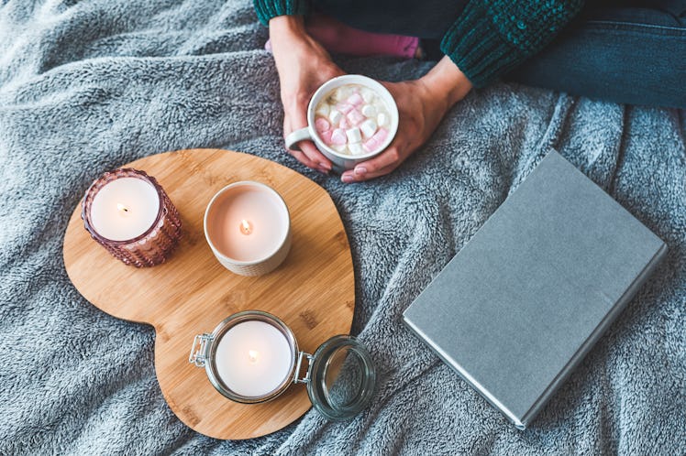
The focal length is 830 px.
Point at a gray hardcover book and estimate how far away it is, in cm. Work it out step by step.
Pixel: (536, 287)
Edge pixels: (461, 374), (610, 199)
Apparent size = sqrt((610 - 461)^2 + (374 - 199)^2) = 230 px
Real size: about 22.5 cm
Distance = focal length * real size / apparent size = 830 * 22.5 / 230 = 81.2 cm
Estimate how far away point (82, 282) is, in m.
0.80
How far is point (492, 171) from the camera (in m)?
0.88
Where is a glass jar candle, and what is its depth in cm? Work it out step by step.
Pixel: (281, 365)
Edge pixels: (193, 343), (372, 385)
Apparent size = sqrt((372 - 193)^2 + (385 - 343)^2) = 184 px
Real size: about 17.1 cm
Distance = focal length * real size / apparent size = 830 * 17.1 / 184 = 77.1 cm
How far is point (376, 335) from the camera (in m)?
0.82
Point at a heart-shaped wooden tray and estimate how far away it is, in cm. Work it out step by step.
Pixel: (220, 289)
Edge pixels: (135, 163), (308, 407)
Apparent size = sqrt((308 - 135)^2 + (407 - 163)^2) = 299 px
Real size: about 28.8 cm
Distance = focal length * real size / apparent size = 830 * 28.8 / 299 = 79.9 cm
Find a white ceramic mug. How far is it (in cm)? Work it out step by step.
Pixel: (321, 145)
Edge pixels: (288, 148), (390, 92)
Apparent size = sqrt((390 - 288)^2 + (148 - 92)^2) = 116 px
Real size: about 11.4 cm
Distance = focal length * real size / apparent size = 830 * 11.4 / 116 = 81.6 cm
